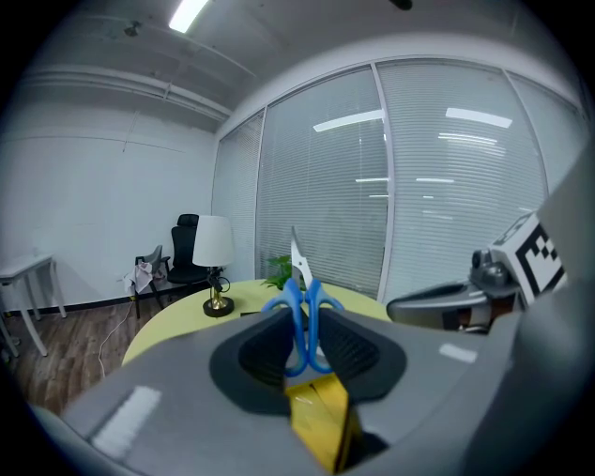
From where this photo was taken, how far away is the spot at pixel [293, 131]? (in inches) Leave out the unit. 39.8
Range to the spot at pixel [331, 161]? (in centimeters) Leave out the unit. 84.7
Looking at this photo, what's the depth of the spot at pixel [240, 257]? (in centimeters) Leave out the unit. 147.5
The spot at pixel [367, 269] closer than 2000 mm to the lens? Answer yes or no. Yes.
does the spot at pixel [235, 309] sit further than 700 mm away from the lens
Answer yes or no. No.
